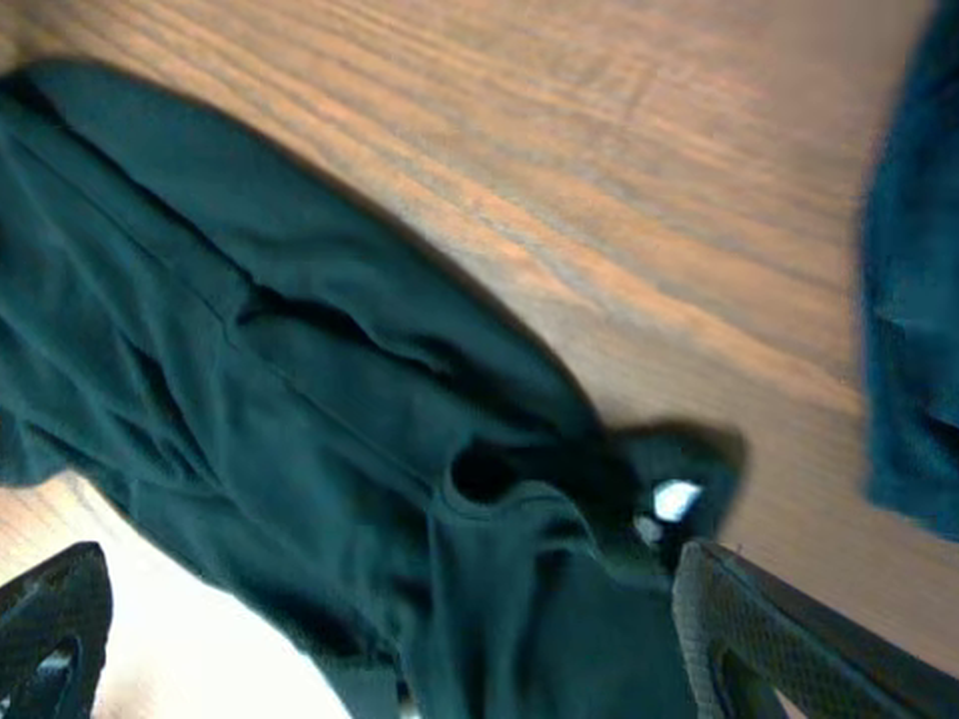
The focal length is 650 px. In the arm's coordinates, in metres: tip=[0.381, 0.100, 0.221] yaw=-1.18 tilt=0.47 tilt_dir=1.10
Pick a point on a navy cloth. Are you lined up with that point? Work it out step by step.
Navy cloth: at (954, 300)
Spot straight below the gripper: (537, 398)
Offset right in the image ≈ 0.144 m
Offset up in the image ≈ 0.045 m
Image right, in the arm's axes = (cos(yaw), sin(yaw)) = (cos(-1.18), sin(-1.18)) = (0.381, -0.925)
Image up, in the arm's axes = (-sin(yaw), cos(yaw)) = (0.925, 0.381)
Move = offset right × image right + offset up × image up = 0.144 × (0.381, -0.925) + 0.045 × (0.925, 0.381) = (0.096, -0.116) m
Target = tip + move = (0.381, 0.100) + (0.096, -0.116) = (0.477, -0.016) m
Distance to move = √(0.096² + (-0.116)²) = 0.151 m
Lined up (within 0.02 m)? 0.151 ≥ 0.02, so no
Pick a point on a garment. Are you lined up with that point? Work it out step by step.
Garment: at (294, 400)
Spot straight below the gripper: (537, 398)
Offset right in the image ≈ -0.115 m
Offset up in the image ≈ -0.004 m
Image right, in the arm's axes = (cos(yaw), sin(yaw)) = (cos(-1.18), sin(-1.18)) = (0.381, -0.925)
Image up, in the arm's axes = (-sin(yaw), cos(yaw)) = (0.925, 0.381)
Move = offset right × image right + offset up × image up = -0.115 × (0.381, -0.925) + (-0.004) × (0.925, 0.381) = (-0.048, 0.105) m
Target = tip + move = (0.381, 0.100) + (-0.048, 0.105) = (0.333, 0.205) m
Distance to move = √((-0.048)² + 0.105²) = 0.115 m
Lined up (within 0.02 m)? 0.115 ≥ 0.02, so no
